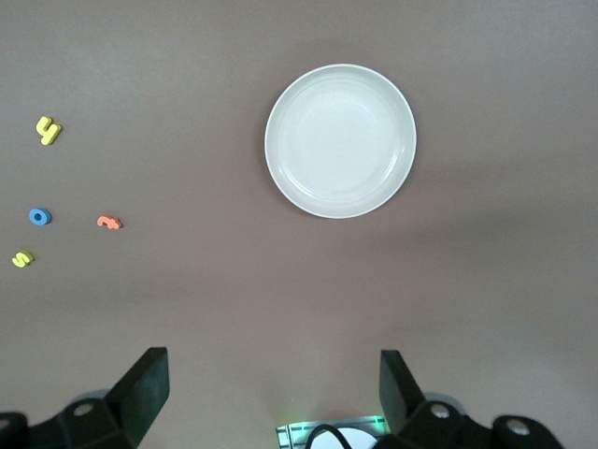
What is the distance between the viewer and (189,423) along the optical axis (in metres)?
0.649

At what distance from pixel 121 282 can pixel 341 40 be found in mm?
474

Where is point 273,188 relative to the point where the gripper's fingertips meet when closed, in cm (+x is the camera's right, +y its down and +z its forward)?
(-2.9, -11.3, 35.2)

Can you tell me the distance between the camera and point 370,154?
1.629ft

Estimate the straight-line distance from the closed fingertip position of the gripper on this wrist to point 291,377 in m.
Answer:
0.492

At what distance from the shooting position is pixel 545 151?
496mm

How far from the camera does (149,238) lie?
54.0 cm

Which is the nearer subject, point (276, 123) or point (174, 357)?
point (276, 123)

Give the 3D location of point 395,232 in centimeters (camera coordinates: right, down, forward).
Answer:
(13.9, 1.0, 53.3)

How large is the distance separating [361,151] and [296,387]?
0.411 m

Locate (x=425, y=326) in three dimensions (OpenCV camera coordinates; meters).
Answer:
(0.201, 0.163, 0.582)

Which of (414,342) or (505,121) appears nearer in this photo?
(505,121)

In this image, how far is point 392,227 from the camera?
20.91 inches

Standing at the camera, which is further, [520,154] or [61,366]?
[61,366]

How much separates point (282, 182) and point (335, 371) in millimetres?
336

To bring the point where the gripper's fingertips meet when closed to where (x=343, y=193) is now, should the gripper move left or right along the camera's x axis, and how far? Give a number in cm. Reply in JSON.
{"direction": "right", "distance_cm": 7.0}

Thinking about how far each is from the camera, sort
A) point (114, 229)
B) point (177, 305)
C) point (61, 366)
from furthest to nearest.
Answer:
point (61, 366), point (177, 305), point (114, 229)

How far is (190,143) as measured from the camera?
497 millimetres

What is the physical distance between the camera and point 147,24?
1.478 feet

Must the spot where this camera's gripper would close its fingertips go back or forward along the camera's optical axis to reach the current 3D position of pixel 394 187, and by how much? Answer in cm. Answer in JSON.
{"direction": "forward", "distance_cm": 33.0}

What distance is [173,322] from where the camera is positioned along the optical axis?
0.584 m

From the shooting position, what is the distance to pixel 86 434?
96 millimetres

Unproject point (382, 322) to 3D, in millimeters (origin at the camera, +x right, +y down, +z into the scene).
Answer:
(130, 154, 580)

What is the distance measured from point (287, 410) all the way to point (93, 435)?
60.6cm

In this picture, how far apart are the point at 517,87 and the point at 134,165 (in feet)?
1.736

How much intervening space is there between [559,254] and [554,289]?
2.31 inches

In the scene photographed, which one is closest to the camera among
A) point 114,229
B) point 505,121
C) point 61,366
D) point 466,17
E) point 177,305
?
point 466,17
